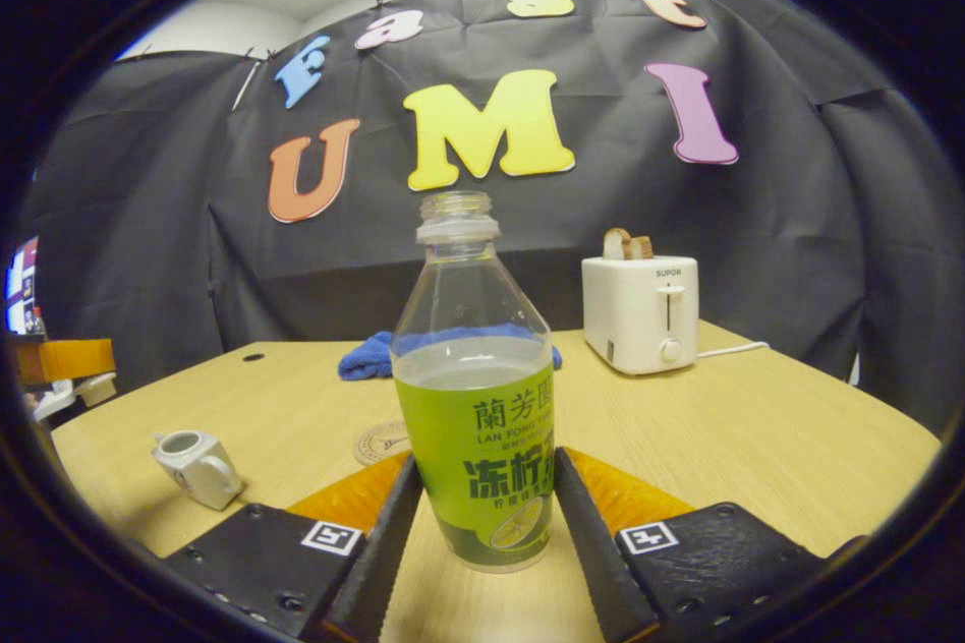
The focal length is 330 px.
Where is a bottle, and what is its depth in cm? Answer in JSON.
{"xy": [476, 384], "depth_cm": 10.2}
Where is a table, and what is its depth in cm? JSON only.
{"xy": [753, 434], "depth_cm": 20.6}
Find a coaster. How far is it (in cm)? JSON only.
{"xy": [380, 441], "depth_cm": 28.5}
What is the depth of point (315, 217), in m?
0.733
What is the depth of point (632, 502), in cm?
8.7
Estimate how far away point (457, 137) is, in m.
0.621
